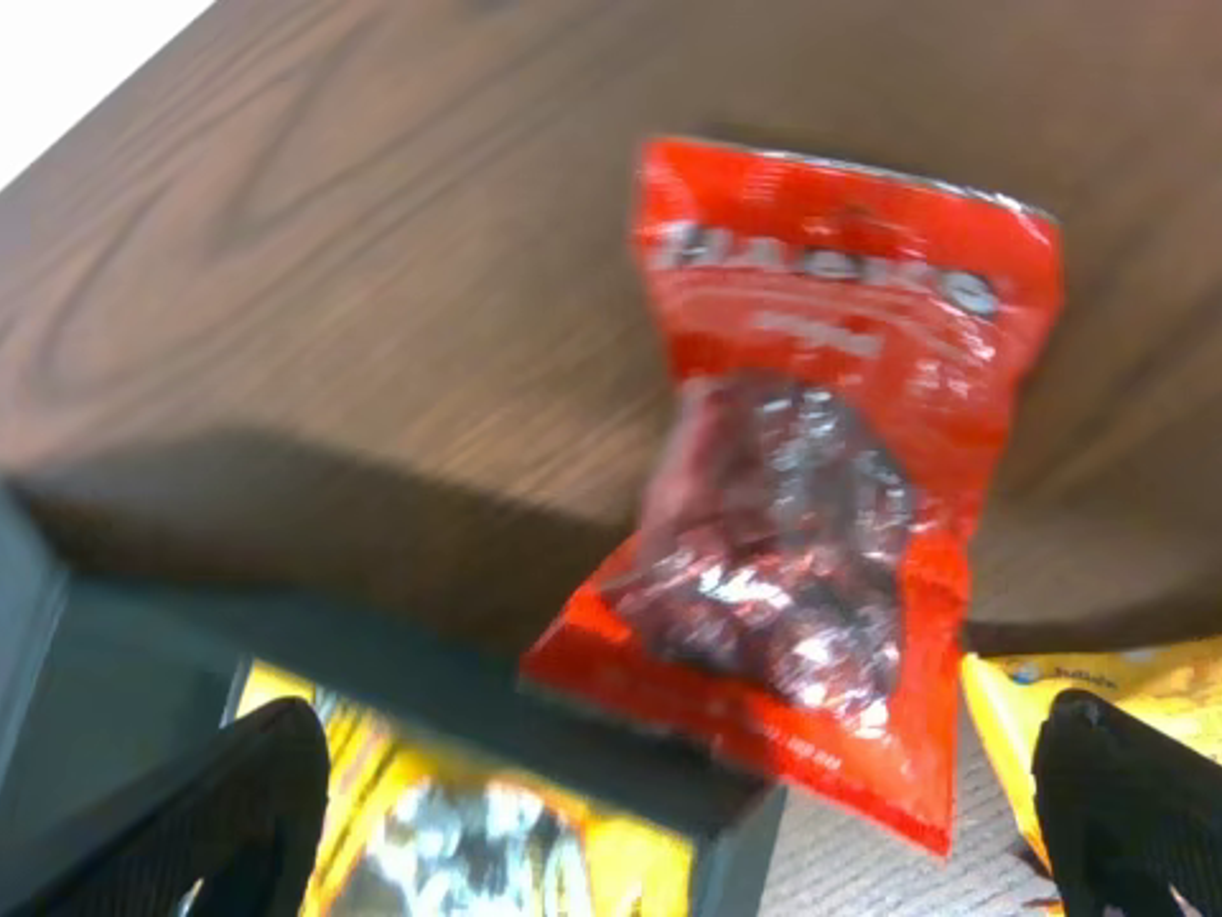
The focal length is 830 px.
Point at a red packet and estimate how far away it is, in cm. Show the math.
Pixel: (854, 284)
Endpoints: (735, 759), (875, 172)
Size in pixels = sqrt((875 - 735)^2 + (759 - 172)^2) = 603 px
Actual size ≈ 15.6 cm
Distance from the camera = focal length * actual size / size in pixels = 830 * 15.6 / 603 = 21.5 cm
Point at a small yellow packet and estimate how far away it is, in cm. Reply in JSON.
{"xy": [1210, 689], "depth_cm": 17.4}
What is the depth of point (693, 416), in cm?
20.0
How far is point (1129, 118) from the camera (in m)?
0.225
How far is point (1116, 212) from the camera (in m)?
0.221
